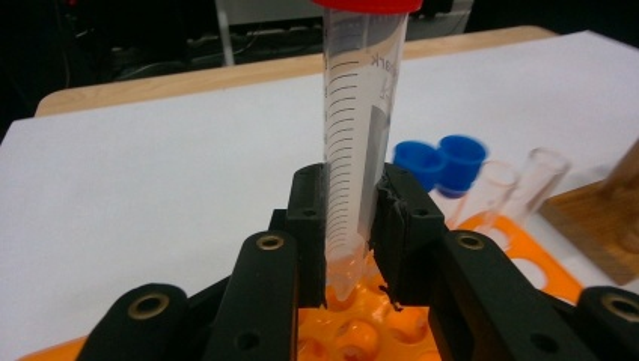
- What depth does the camera see the point at column 492, row 112 at in inches? A rough figure will do.
= 14
- Depth of the point at column 473, row 18 from the viewer in inches? A rough figure will do.
= 57
- Q: distance between the point at column 473, row 18 and the point at column 600, row 276 in inches? A rough figure will do.
= 61
- What distance is there between the point at column 492, row 112 and the point at column 469, row 133 in inches? A rough figure will do.
= 2
